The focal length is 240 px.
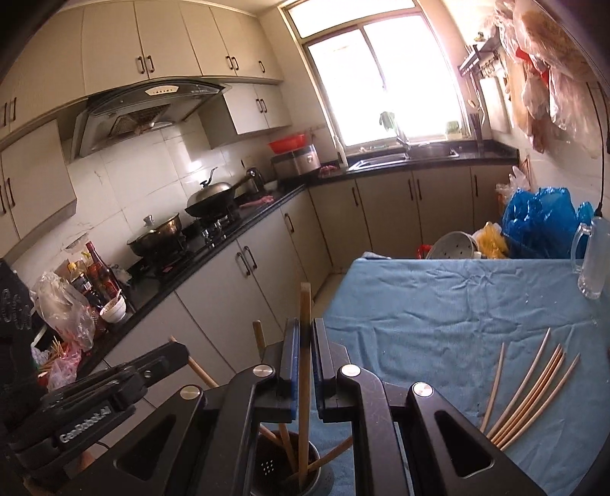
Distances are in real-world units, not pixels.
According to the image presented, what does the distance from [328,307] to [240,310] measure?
701 mm

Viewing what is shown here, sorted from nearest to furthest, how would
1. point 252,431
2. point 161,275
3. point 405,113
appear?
point 252,431
point 161,275
point 405,113

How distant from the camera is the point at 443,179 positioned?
111.1 centimetres

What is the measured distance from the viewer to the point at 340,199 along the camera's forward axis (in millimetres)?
1527

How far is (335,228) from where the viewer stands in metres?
1.68

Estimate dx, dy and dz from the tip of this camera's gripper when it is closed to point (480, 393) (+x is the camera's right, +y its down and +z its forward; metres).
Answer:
(0.244, 0.140, 0.081)

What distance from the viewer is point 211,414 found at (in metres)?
0.06

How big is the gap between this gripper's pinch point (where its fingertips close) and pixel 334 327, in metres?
0.32

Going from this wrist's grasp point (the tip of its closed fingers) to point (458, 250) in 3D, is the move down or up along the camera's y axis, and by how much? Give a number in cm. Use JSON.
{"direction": "up", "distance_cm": 8.4}

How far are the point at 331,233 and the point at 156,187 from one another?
1263mm

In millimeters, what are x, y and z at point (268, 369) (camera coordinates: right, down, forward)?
(-11, 37, 77)

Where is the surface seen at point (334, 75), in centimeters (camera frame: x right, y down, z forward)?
(30.0, -163.4, 153.7)

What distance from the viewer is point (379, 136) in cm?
170.1

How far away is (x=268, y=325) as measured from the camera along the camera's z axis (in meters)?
1.25

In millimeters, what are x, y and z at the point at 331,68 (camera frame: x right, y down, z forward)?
(271, -1703, 1504)

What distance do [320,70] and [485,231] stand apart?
1913mm

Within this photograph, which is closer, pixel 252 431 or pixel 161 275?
pixel 252 431

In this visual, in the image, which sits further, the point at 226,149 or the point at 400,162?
the point at 226,149

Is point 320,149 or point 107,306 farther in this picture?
point 320,149

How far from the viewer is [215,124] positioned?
1.37 m

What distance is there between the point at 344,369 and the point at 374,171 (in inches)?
56.56

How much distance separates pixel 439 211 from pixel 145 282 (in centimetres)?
163.2

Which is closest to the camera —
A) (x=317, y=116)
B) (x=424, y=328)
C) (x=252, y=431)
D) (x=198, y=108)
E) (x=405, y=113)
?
(x=252, y=431)

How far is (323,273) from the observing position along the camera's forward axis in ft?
5.87

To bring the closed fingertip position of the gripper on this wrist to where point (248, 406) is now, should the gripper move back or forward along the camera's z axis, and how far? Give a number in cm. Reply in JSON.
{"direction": "back", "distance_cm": 7.0}

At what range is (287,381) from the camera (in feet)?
0.23

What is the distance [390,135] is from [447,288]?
5.690 feet
